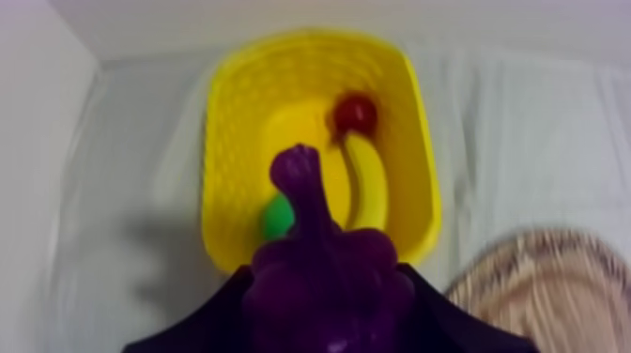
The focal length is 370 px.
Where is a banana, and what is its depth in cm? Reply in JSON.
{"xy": [369, 217], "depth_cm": 35.7}
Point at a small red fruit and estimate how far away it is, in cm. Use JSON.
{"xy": [356, 108], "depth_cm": 38.8}
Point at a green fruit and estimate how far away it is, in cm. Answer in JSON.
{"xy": [279, 211], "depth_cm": 34.8}
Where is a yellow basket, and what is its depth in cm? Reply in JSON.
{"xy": [281, 81], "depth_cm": 39.8}
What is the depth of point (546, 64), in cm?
44.4
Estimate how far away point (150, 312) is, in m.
0.370
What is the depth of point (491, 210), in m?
0.387
